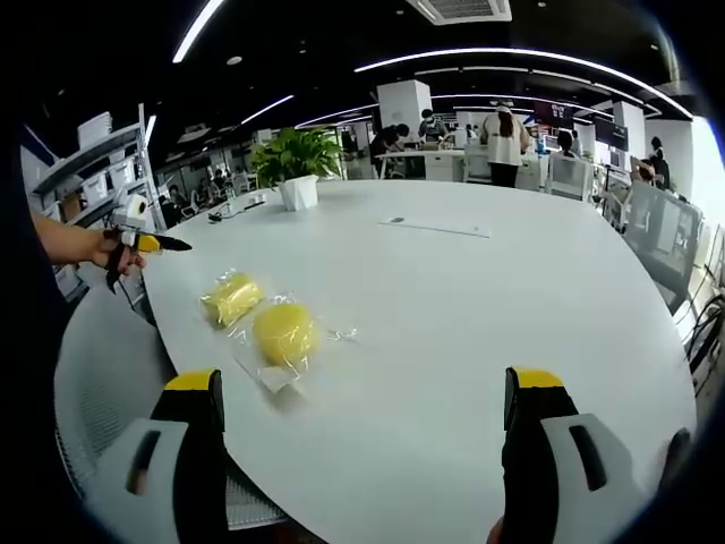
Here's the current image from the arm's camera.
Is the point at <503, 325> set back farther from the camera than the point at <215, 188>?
no
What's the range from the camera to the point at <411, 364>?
23.9 centimetres
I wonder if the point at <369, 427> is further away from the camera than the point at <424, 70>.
no
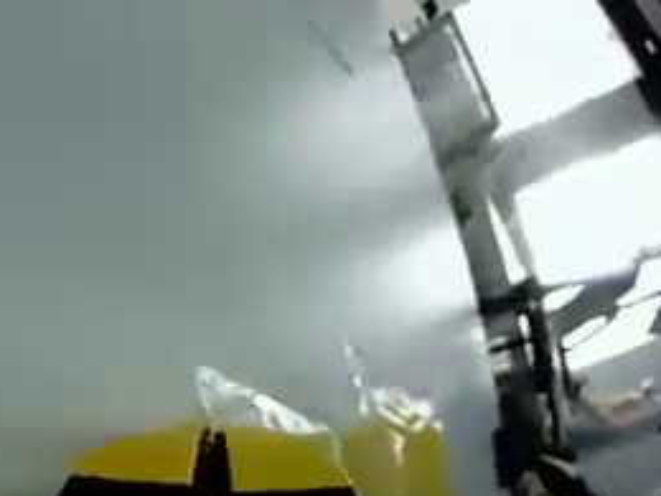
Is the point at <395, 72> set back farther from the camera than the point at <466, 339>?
yes
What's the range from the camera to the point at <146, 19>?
22.6 centimetres
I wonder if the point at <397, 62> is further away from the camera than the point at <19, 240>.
yes
